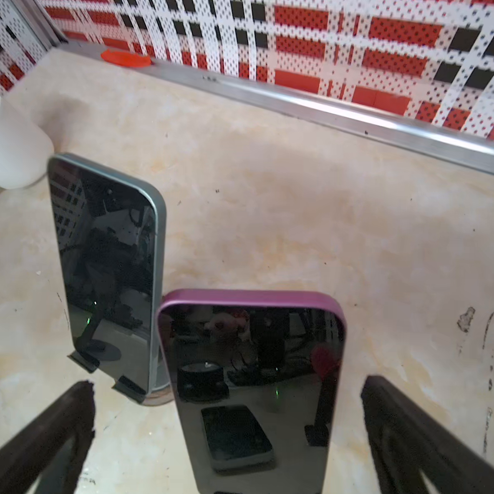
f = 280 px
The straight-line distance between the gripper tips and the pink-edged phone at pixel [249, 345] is 0.02 metres.
